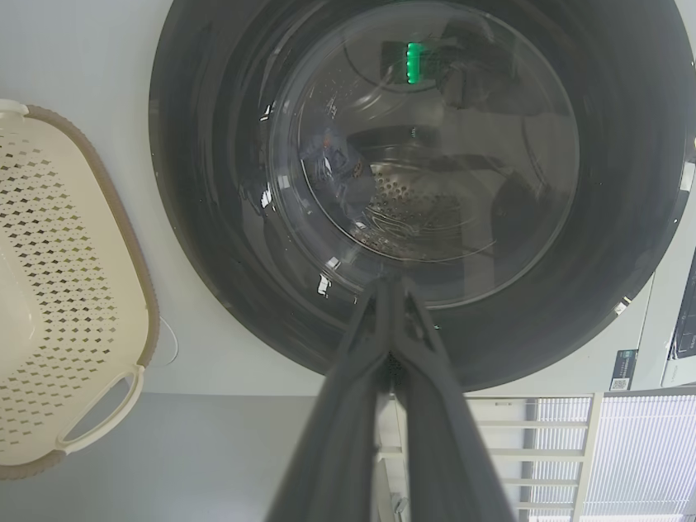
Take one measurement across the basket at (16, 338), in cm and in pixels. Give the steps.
Actual size ≈ 29.6 cm
Opposite edges: (16, 102), (16, 477)
Size in pixels = 477 − 102 = 375 px
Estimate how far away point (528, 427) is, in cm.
126.7
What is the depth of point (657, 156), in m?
0.31
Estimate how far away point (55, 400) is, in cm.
37.3
